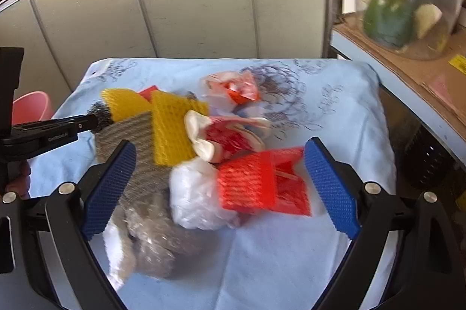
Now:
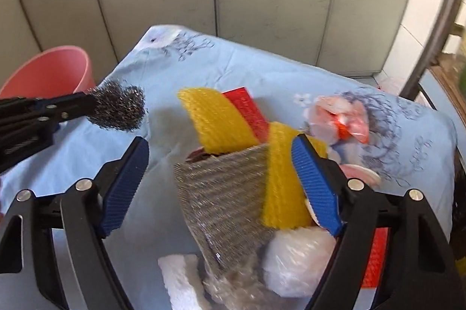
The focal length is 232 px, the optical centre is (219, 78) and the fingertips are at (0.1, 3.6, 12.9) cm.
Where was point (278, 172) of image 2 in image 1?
[159, 122]
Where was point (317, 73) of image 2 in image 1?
[221, 62]
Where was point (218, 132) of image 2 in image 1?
[123, 109]
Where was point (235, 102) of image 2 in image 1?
[147, 95]
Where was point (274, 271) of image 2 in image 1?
[173, 204]
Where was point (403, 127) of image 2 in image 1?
[306, 82]
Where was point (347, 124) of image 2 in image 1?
[239, 90]
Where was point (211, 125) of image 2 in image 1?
[119, 107]
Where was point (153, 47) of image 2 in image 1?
[93, 77]
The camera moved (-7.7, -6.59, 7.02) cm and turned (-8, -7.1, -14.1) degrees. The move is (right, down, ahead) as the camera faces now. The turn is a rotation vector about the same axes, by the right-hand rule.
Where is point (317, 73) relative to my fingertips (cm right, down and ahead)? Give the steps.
Match in image 1: (221, 62)
Lens distortion: too large to triangulate
Depth ~ 29.7 cm
Right of the camera ~ 13.3 cm
Down from the camera ~ -0.7 cm
From the fingertips = (right, down, depth) - fingertips = (13.3, -0.7, 29.7) - (0.1, 3.6, 12.9) = (13.2, -4.3, 16.8) cm
If I closed now, would that point be between the fingertips? no
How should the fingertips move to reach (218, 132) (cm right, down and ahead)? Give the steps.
Match in image 1: (123, 109)
Lens distortion: small
Without the rotation = (123, 109) rotated by (8, 7.1, 14.1) degrees = (155, 56)
Parallax in y = 56 - 132 = -76 px
Pixels from centre = 56 - 78 = -22 px
Depth = (focal length * move down - pixels from centre * move ahead) / parallax = (232 * (-6.59) - (-22) * 7.02) / (-76) = (-1528.88 - (-154.44)) / (-76) = -1374.44 / (-76) = 18.1 cm
Right of the camera = (x - centre x) * depth / focal length = (218 - 219) * 18.1 / 232 = -0.1 cm
Down from the camera = (y - centre y) * depth / focal length = (132 - 78) * 18.1 / 232 = 4.2 cm
From the fingertips = (right, down, depth) - fingertips = (-0.1, 4.2, 18.1) - (0.1, 3.6, 12.9) = (-0.2, 0.6, 5.2) cm
If I closed now, would that point be between the fingertips? no
